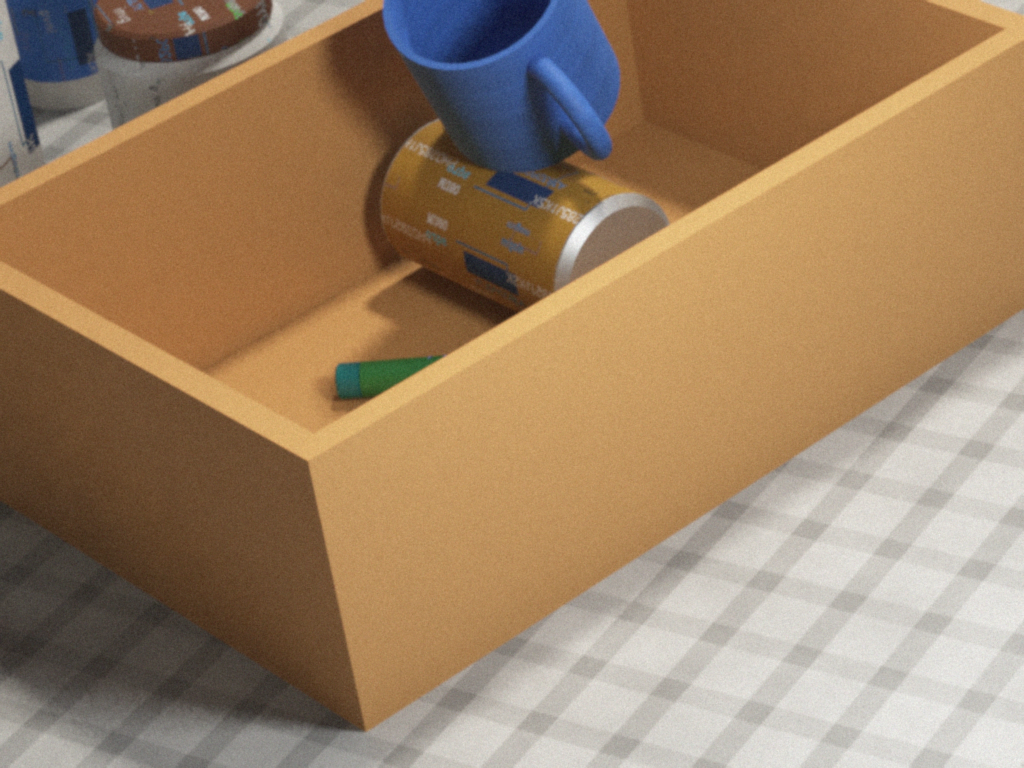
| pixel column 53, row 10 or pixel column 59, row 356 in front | pixel column 59, row 356 |
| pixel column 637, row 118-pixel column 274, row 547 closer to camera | pixel column 274, row 547 |
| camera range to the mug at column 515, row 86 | 1.45 m |
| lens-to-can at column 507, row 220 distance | 1.48 m |
